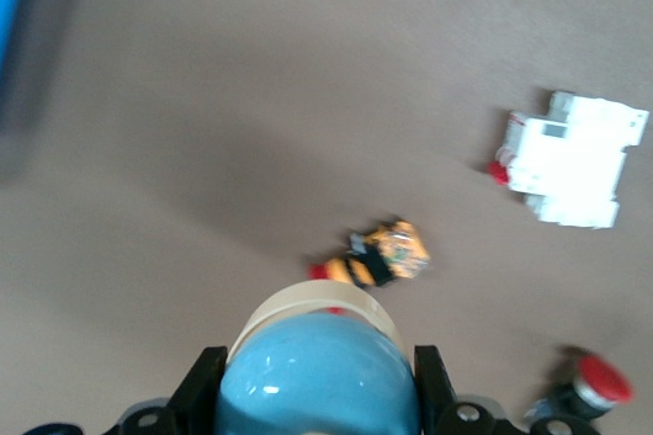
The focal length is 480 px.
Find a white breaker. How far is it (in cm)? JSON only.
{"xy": [561, 158], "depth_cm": 27.9}
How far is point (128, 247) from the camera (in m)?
0.354
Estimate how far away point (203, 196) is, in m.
0.338
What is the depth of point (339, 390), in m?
0.115
